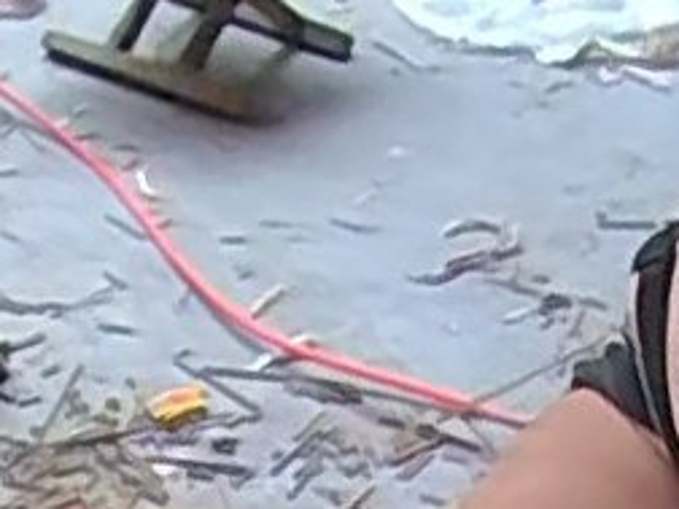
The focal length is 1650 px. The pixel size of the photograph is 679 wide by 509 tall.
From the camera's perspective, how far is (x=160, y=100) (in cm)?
165.7

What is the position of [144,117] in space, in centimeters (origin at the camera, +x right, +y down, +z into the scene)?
(-19.4, -13.6, 163.0)

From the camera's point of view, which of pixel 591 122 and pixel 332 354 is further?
pixel 591 122

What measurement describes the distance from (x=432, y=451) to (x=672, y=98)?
0.628 m

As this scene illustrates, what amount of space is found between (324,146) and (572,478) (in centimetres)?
127.0

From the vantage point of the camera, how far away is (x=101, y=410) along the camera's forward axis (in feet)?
4.118

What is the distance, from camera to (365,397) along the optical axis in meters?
1.281

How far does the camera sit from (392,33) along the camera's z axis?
6.002 feet

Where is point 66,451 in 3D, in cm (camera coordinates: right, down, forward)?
(-19.9, 14.4, 119.9)

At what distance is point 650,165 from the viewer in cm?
157.8

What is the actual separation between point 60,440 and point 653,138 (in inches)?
27.63

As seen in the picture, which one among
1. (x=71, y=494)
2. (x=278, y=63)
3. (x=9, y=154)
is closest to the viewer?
(x=71, y=494)

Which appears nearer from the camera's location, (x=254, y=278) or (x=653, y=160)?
(x=254, y=278)

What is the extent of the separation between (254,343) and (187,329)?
0.189 feet

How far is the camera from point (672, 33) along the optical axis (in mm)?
1839

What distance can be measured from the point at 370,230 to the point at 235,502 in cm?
40.7

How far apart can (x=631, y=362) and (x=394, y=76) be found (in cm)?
139.6

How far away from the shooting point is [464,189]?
61.47 inches

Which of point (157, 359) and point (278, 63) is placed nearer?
point (157, 359)

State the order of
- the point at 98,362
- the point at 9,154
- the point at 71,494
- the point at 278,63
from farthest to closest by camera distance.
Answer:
1. the point at 278,63
2. the point at 9,154
3. the point at 98,362
4. the point at 71,494

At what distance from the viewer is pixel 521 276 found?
1448mm

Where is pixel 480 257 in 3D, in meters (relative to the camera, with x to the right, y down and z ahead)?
(0.123, 0.002, 1.460)

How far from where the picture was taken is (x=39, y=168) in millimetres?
1564
